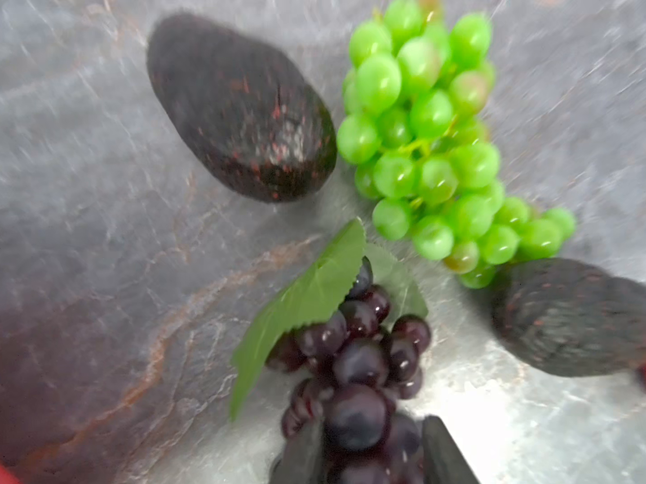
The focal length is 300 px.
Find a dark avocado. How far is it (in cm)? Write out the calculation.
Pixel: (243, 107)
Edges: (187, 146), (293, 63)
Size in the image = sqrt((293 - 187)**2 + (146 - 63)**2) = 135 px
Physical size ~ 5.3 cm
Distance from the camera = focal length * physical size / size in the image = 300 * 5.3 / 135 = 11.8 cm
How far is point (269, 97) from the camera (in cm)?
11.5
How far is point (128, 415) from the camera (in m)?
0.145
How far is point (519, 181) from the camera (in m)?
0.185
